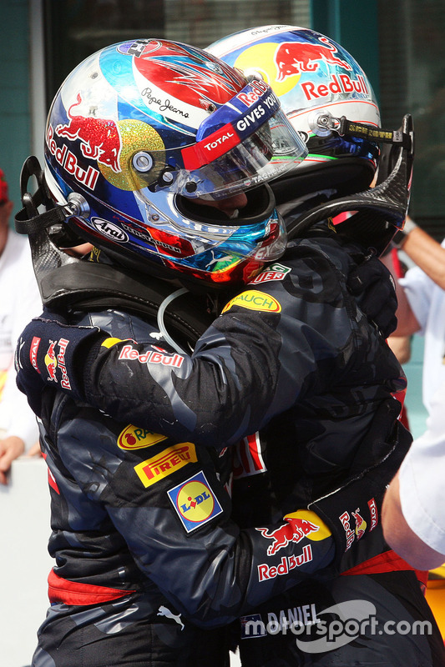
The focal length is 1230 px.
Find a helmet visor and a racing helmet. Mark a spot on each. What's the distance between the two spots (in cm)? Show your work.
Helmet visor: at (234, 147), depth ≈ 143.9 cm
Racing helmet: at (169, 161), depth ≈ 142.4 cm
Difference across the image ≈ 7.8 cm
Depth difference = 143.9 − 142.4 = 1.5 cm
Total distance = √(difference across the image² + depth difference²) = √(7.8² + 1.5²) = 7.9 cm
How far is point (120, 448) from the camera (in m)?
1.35
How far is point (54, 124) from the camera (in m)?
1.47
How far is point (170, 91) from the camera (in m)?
1.42
